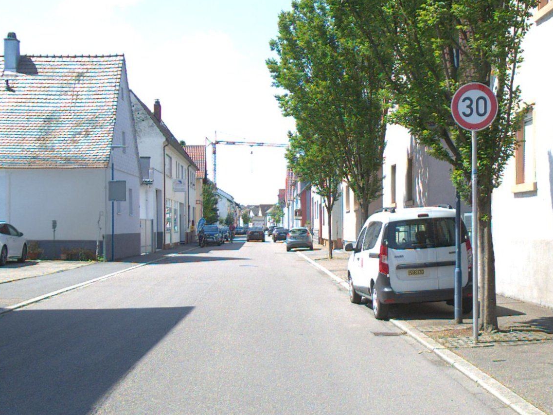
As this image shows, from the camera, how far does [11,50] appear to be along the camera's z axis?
38449mm

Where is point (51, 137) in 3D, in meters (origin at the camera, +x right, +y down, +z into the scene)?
(-10.07, -2.96, 35.75)

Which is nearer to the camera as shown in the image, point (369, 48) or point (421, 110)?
point (421, 110)

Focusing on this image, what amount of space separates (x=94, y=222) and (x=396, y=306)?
2312cm

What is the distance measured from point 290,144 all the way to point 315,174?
2262mm

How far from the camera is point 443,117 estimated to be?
10.9 m

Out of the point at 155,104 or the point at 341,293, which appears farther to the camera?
the point at 155,104

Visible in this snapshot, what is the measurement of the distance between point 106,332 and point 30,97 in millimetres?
28057

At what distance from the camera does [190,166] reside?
7310 centimetres

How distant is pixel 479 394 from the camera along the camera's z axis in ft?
23.4

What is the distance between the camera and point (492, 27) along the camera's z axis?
944 centimetres

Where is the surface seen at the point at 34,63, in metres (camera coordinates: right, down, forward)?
(-11.69, -6.63, 38.77)

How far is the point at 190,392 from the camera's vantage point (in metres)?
7.32

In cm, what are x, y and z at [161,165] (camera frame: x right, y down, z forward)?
(-757, -266, 5240)

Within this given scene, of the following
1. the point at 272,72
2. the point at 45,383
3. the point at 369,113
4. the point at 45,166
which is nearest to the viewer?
the point at 45,383

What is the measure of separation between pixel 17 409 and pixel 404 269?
759cm

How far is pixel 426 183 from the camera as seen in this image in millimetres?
23260

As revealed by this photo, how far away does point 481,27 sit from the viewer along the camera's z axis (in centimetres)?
942

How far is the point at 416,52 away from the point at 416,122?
0.96m

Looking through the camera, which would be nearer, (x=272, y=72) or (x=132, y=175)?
(x=272, y=72)

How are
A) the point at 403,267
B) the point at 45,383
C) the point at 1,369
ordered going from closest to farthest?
the point at 45,383 < the point at 1,369 < the point at 403,267

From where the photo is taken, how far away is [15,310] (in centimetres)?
1554

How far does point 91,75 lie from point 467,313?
28846mm
